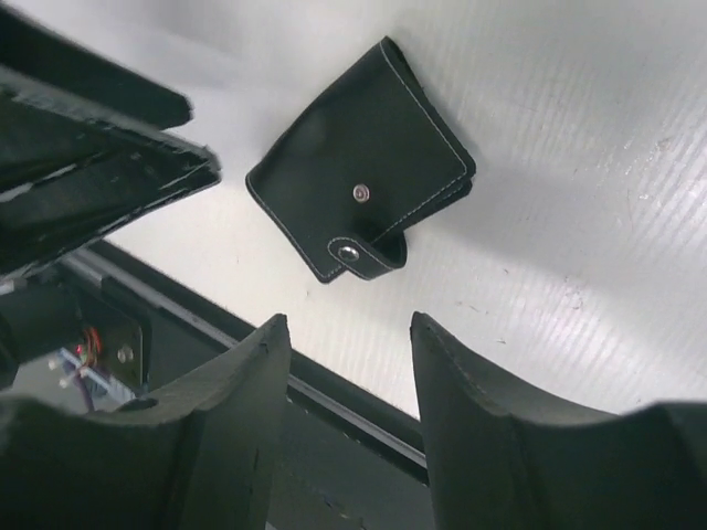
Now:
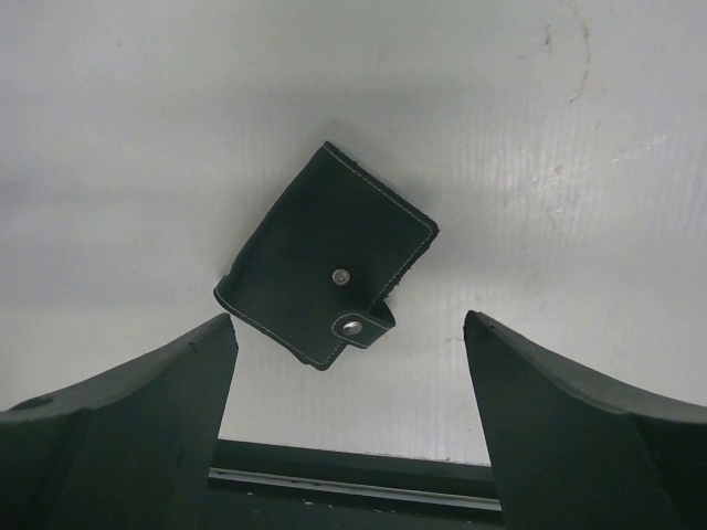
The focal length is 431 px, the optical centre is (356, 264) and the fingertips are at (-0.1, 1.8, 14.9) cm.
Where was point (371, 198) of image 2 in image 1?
[411, 113]
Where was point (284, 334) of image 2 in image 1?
[297, 234]
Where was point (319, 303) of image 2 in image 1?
[332, 214]
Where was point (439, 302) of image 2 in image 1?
[458, 260]
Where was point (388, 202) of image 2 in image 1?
[428, 123]
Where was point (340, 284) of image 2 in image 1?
[359, 201]
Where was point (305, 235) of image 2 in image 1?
[336, 138]
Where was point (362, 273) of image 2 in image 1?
[382, 198]
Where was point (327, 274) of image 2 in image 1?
[349, 186]
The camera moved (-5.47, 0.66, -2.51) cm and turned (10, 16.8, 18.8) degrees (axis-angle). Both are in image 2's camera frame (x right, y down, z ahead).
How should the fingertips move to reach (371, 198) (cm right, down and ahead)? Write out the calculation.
Same point in image 1: (411, 113)
Lens distortion: small
Without the rotation = (411, 113) rotated by (-10, -16.8, -18.8) degrees = (247, 202)
Parallax in x = 247 - 371 = -124 px
Pixels from centre = 247 - 356 = -109 px
Depth = (focal length · move right - pixels from centre · move ahead) / parallax = (431 · (-5.47) - (-109) · (-2.51)) / (-124) = (-2357.57 - 273.59) / (-124) = -2631.16 / (-124) = 21.2 cm
Right of the camera = (x - centre x) · depth / focal length = (371 - 356) · 21.2 / 431 = 0.7 cm
Down from the camera = (y - centre y) · depth / focal length = (198 - 264) · 21.2 / 431 = -3.2 cm
Offset = (right, down, depth) - fingertips = (0.7, -3.2, 21.2) - (-0.1, 1.8, 14.9) = (0.8, -5.0, 6.3) cm
If I closed now, would that point be between the fingertips? no
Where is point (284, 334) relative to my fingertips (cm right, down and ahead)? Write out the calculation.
Same point in image 1: (297, 234)
Lens distortion: small
Without the rotation = (297, 234) rotated by (-10, -16.8, -18.8) degrees = (165, 354)
Parallax in x = 165 - 284 = -119 px
Pixels from centre = 165 - 356 = -191 px
Depth = (focal length · move right - pixels from centre · move ahead) / parallax = (431 · (-5.47) - (-191) · (-2.51)) / (-119) = (-2357.57 - 479.41) / (-119) = -2836.98 / (-119) = 23.8 cm
Right of the camera = (x - centre x) · depth / focal length = (284 - 356) · 23.8 / 431 = -4.0 cm
Down from the camera = (y - centre y) · depth / focal length = (334 - 264) · 23.8 / 431 = 3.9 cm
Offset = (right, down, depth) - fingertips = (-4.0, 3.9, 23.8) - (-0.1, 1.8, 14.9) = (-3.9, 2.1, 8.9) cm
If I closed now, would that point be between the fingertips? no
